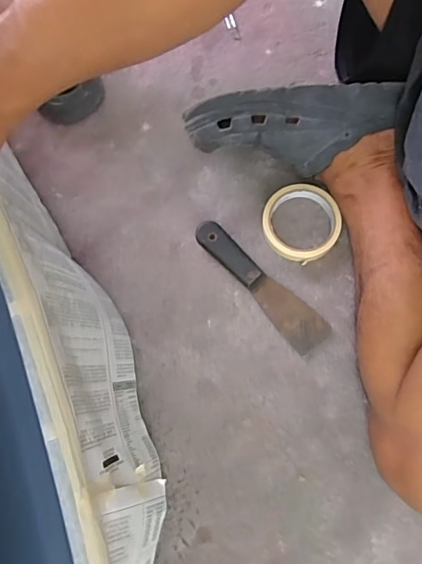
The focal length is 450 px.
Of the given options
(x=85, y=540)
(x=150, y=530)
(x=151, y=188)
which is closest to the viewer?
(x=85, y=540)

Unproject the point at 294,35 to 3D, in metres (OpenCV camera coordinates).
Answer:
(0.120, -0.344, 0.626)

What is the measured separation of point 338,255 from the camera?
1.783 ft

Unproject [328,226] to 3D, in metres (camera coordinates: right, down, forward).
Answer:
(0.149, -0.070, 0.551)

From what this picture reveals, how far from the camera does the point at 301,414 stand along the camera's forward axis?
50.0 cm

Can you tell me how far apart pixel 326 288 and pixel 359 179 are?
0.13 m

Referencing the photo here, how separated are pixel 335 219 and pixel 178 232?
0.20 m

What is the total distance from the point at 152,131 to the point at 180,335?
27.3 cm

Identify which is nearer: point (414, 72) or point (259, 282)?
point (414, 72)

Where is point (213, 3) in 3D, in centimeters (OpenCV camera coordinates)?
(0.3, -18.2, 30.1)

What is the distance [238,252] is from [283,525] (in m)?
0.31

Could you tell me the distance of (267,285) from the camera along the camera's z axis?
1.763ft

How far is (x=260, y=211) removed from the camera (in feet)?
1.85

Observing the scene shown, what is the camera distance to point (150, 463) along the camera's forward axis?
45.6cm

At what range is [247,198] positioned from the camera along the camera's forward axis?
0.57 meters

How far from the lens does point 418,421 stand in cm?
36.4

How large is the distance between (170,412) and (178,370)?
0.155 feet

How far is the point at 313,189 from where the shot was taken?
1.805 feet

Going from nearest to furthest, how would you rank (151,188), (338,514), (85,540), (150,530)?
(85,540) < (150,530) < (338,514) < (151,188)

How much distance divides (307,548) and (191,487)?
0.14 metres

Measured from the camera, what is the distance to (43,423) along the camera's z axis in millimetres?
326

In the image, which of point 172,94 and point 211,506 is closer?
point 211,506

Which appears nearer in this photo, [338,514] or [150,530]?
[150,530]
